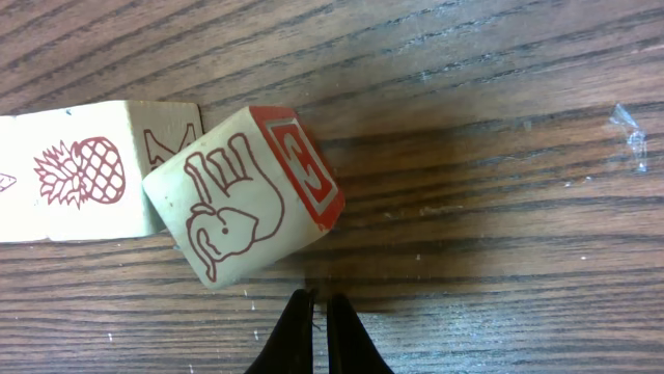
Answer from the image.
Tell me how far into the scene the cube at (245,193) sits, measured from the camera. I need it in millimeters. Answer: 67 millimeters.
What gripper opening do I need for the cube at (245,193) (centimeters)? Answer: 3.8 centimeters.
